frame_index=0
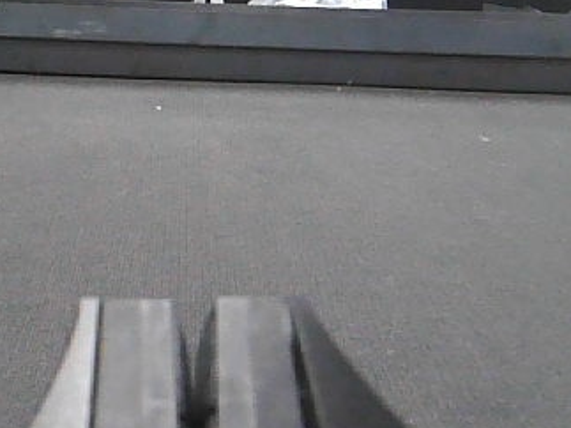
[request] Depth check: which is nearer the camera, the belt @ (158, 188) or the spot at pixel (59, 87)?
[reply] The nearer one is the belt @ (158, 188).
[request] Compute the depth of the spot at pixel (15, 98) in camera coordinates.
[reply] Roughly 0.815 metres.
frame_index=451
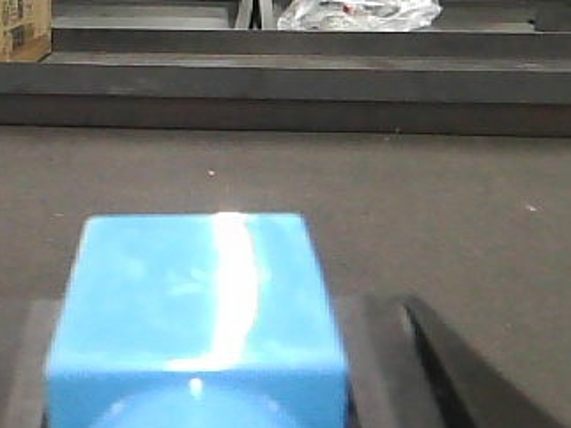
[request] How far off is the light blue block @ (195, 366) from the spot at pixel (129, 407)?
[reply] Around 0.007 metres, point to point.
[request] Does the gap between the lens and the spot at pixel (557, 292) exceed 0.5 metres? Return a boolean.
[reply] true
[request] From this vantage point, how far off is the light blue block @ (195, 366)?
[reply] The light blue block @ (195, 366) sits about 0.085 metres away.
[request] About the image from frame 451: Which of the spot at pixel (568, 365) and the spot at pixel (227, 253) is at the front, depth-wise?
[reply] The nearer one is the spot at pixel (227, 253).
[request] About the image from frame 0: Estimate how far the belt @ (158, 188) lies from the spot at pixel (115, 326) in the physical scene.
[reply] Approximately 0.534 metres.
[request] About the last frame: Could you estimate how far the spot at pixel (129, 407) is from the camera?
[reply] 0.082 metres or so.
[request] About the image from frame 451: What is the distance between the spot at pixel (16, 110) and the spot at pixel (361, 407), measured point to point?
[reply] About 0.914 metres, straight-line.
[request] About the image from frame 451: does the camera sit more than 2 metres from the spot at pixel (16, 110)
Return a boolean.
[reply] false
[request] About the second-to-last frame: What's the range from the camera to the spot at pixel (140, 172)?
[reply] 0.658 metres or so.
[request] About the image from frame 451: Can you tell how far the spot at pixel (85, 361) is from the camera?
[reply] I'd say 0.084 metres.
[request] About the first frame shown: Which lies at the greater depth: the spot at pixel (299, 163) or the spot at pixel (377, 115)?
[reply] I think the spot at pixel (377, 115).
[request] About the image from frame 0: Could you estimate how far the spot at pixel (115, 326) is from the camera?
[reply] 0.103 metres.
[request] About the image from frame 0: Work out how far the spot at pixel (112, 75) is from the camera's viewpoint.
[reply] 0.910 metres, roughly.
